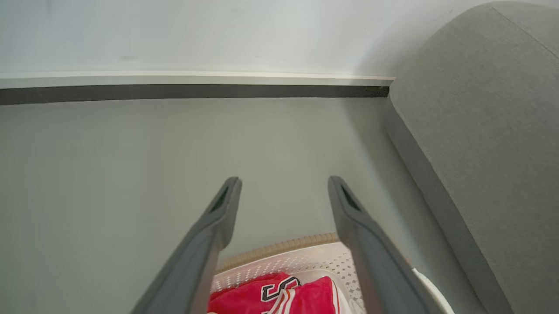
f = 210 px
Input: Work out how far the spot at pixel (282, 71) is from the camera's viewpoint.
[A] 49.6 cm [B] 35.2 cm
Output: A
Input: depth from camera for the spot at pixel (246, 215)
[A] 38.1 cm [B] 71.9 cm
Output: A
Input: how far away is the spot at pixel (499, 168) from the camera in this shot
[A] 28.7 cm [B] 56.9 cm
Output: A
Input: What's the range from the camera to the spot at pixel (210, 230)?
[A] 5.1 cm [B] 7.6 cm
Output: B
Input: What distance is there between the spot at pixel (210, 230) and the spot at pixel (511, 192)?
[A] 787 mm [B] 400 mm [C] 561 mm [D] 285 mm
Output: B
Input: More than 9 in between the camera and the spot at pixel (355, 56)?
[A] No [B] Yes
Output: B
